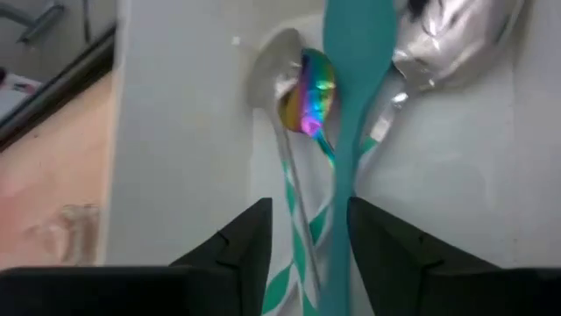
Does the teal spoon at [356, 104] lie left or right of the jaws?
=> Right, no doubt.
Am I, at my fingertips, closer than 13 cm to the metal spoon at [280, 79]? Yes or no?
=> Yes.
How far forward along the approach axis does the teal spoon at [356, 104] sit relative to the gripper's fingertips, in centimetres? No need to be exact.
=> It's 3 cm.
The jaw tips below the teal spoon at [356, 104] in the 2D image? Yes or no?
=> Yes.
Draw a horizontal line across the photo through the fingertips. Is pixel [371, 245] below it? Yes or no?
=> Yes.
